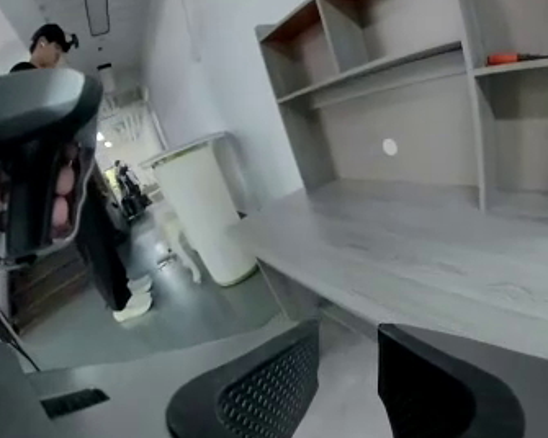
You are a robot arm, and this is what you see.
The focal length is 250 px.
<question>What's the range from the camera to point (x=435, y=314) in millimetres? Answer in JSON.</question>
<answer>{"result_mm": 244}</answer>
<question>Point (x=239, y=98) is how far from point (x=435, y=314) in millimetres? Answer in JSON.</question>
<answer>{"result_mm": 1320}</answer>
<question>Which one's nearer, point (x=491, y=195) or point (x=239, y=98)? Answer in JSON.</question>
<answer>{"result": "point (x=491, y=195)"}</answer>
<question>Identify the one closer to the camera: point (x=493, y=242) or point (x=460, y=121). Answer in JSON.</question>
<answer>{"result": "point (x=493, y=242)"}</answer>
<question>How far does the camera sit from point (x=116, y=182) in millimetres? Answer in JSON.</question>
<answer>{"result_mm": 4516}</answer>
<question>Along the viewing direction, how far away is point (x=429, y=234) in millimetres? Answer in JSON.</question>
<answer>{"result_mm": 384}</answer>
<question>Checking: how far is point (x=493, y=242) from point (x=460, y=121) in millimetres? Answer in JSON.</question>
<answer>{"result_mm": 307}</answer>
